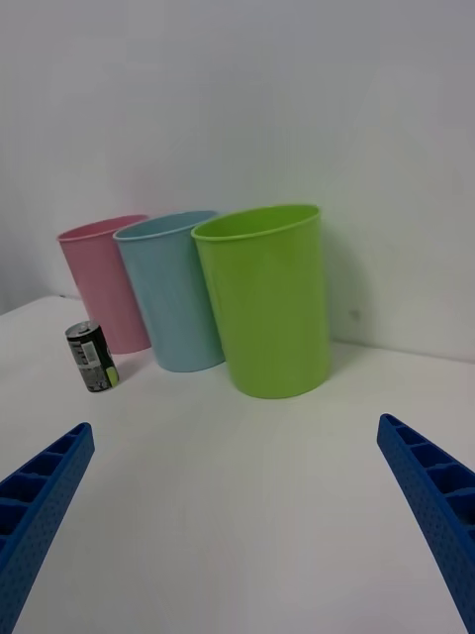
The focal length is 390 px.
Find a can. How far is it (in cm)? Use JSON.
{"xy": [91, 357], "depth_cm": 58.3}
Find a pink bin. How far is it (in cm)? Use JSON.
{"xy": [104, 282], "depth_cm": 66.6}
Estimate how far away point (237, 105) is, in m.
0.54
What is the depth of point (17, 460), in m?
0.49
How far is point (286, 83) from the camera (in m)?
0.49
